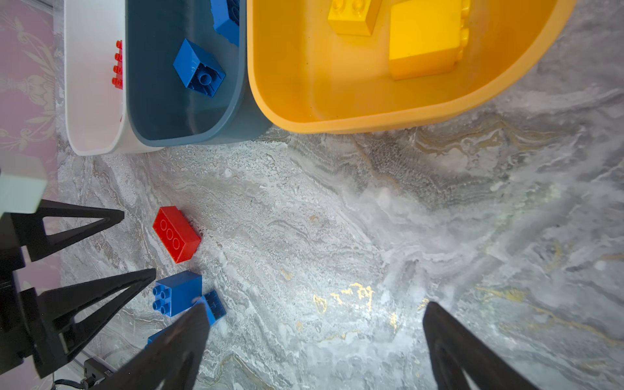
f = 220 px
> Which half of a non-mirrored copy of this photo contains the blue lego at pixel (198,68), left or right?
left
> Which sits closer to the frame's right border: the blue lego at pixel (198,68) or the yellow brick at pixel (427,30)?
the yellow brick
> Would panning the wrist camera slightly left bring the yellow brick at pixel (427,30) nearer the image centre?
no
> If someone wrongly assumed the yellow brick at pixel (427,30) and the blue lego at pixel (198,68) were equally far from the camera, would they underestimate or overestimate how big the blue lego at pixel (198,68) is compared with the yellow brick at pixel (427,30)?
underestimate
